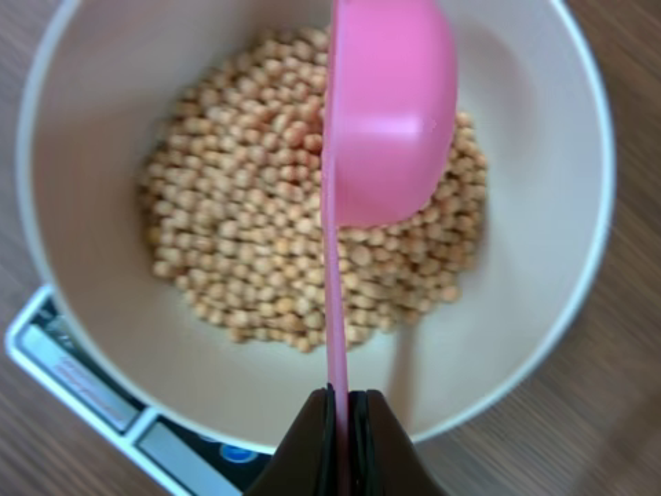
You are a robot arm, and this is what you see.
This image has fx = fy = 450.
greater camera distance (the bowl located at (x=532, y=276), the pink scoop located at (x=387, y=110)): The bowl.
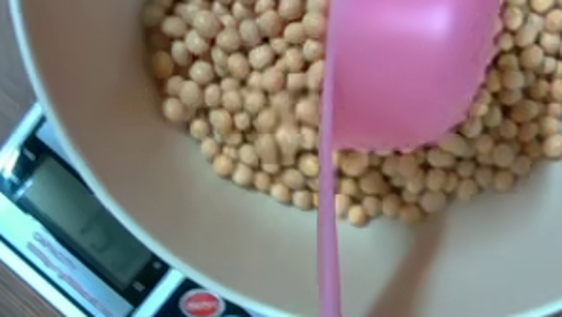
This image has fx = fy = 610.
greater camera distance (the spot at (x=268, y=242), the pink scoop located at (x=410, y=4)): The spot at (x=268, y=242).
